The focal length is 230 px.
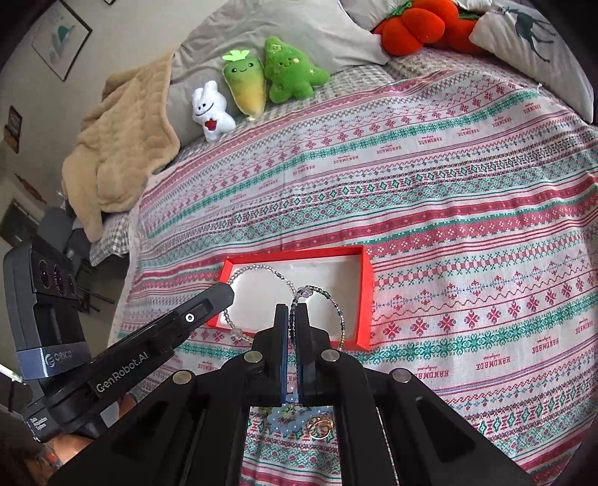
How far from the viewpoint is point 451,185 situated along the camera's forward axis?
24.1cm

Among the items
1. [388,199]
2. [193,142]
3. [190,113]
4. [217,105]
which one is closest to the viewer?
[388,199]

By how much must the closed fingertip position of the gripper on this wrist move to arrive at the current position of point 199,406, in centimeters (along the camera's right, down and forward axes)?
(-3.2, 1.5, -6.9)

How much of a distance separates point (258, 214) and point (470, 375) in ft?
1.189

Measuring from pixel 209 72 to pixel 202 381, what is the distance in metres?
0.837

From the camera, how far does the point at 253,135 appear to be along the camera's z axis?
455mm

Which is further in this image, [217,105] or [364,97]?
[217,105]

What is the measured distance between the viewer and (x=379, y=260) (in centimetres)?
25.8

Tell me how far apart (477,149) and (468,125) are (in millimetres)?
50

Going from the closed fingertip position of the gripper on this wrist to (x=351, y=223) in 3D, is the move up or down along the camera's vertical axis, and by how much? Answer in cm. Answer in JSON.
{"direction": "up", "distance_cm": 7.4}

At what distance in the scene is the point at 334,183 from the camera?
1.090 feet

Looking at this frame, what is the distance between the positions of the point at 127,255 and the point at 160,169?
1.385ft

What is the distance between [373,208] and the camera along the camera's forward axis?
280 mm

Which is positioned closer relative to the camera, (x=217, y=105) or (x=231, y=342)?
(x=231, y=342)

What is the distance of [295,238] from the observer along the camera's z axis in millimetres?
321

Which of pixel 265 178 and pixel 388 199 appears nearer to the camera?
pixel 388 199

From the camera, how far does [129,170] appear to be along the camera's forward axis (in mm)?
771

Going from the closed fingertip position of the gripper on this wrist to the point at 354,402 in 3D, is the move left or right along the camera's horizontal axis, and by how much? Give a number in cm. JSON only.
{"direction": "right", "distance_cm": 1.7}

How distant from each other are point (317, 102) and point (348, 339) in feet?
1.662

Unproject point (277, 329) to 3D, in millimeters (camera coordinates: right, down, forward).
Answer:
(-7, 34, 98)

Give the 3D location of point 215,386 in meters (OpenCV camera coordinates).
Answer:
(-0.026, 0.044, 0.064)

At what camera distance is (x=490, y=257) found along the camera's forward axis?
0.602 feet

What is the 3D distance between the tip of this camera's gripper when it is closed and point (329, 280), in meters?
0.112

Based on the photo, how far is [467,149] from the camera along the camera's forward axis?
245mm

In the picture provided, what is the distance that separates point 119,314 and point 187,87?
799 mm

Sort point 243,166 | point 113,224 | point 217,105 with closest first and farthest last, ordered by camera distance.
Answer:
point 243,166, point 217,105, point 113,224

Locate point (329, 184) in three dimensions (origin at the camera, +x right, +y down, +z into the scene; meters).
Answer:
(0.056, -0.104, 0.335)
